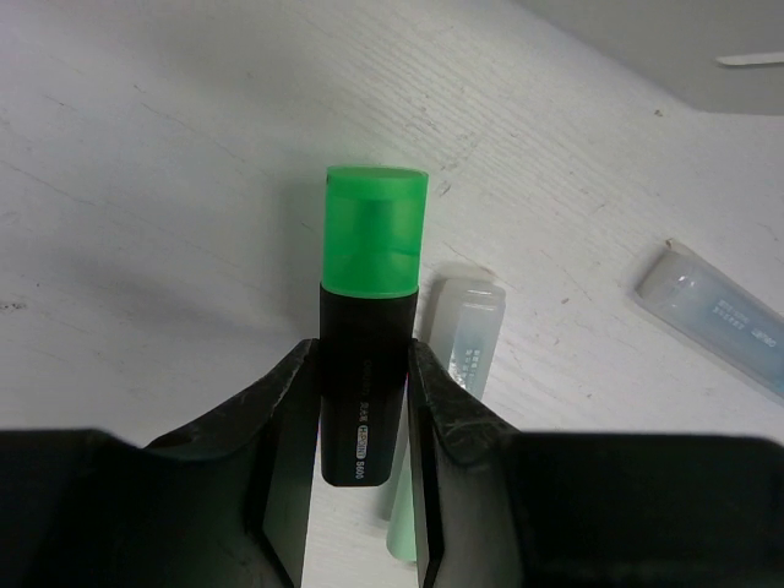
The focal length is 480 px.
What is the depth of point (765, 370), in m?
0.19
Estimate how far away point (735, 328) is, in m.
0.18
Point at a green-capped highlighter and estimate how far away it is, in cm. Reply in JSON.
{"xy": [374, 219], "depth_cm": 11.8}
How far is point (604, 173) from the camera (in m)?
0.16
